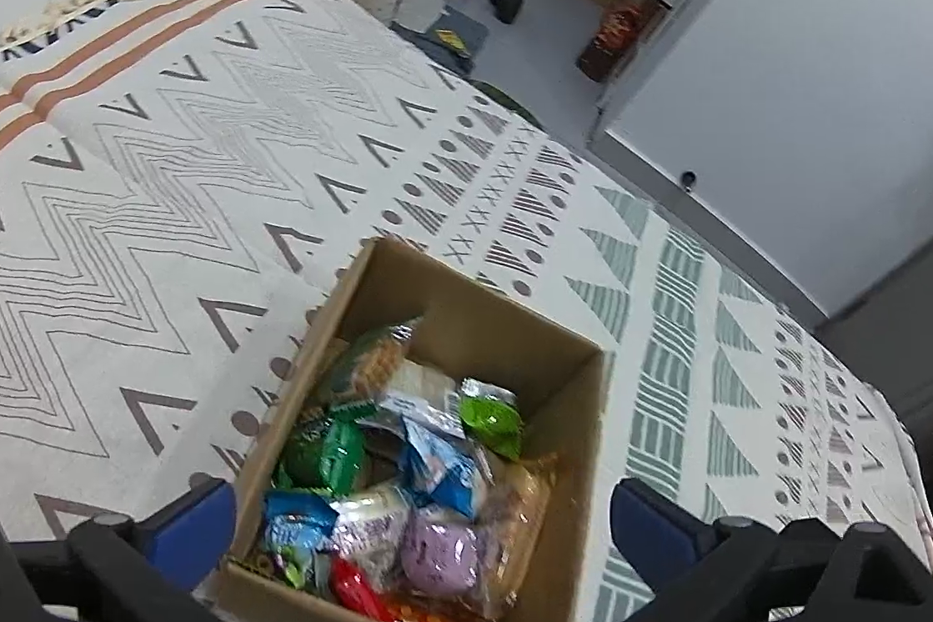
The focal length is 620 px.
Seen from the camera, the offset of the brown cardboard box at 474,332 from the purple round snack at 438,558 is 2.3 cm right, 10.8 cm up and 8.1 cm forward.
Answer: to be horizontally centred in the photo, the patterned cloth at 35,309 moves right.
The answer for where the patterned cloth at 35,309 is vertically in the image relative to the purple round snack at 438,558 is up.
